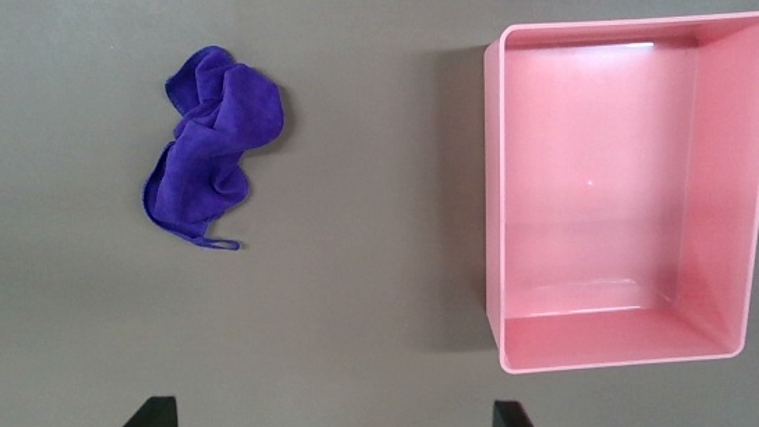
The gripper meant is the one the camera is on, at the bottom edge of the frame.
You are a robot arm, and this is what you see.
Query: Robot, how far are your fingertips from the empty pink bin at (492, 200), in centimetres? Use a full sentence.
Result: Right now, the empty pink bin at (492, 200) is 39.4 cm from the gripper tips.
